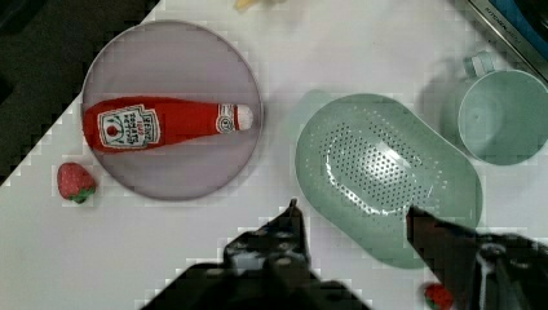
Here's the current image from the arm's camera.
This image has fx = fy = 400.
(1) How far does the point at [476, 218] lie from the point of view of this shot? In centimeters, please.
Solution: Around 51.9 cm.
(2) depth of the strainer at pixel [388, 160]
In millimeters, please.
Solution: Around 548 mm.
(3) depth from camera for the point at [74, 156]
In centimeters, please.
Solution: Around 56.7 cm.
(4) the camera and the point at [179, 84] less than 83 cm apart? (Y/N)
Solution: Y.
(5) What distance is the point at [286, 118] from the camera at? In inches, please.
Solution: Around 22.7 in.
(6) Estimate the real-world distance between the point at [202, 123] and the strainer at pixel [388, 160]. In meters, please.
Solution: Around 0.256 m.
